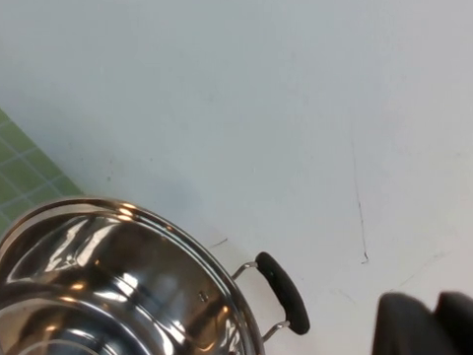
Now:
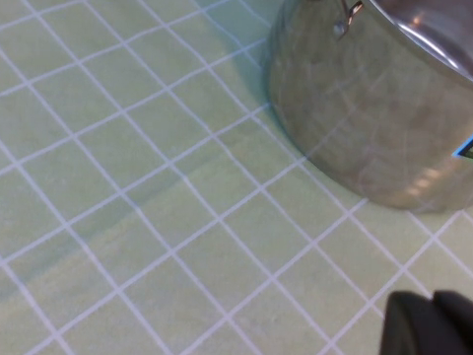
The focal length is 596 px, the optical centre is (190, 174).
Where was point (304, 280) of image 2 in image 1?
out of view
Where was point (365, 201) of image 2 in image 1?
out of view
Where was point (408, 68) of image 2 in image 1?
out of view
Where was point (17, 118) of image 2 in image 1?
out of view
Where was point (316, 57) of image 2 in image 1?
out of view
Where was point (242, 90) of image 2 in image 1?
out of view
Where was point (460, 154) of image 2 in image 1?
out of view
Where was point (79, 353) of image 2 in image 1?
out of view
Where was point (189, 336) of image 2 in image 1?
out of view
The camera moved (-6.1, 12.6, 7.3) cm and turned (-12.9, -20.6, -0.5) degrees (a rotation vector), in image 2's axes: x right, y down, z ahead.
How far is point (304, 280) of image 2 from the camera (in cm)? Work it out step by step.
Match in image 1: out of view, so can't triangulate
Estimated depth ≈ 37.1 cm
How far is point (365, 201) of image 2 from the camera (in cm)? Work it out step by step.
Match in image 1: out of view, so can't triangulate
Estimated depth ≈ 42.1 cm
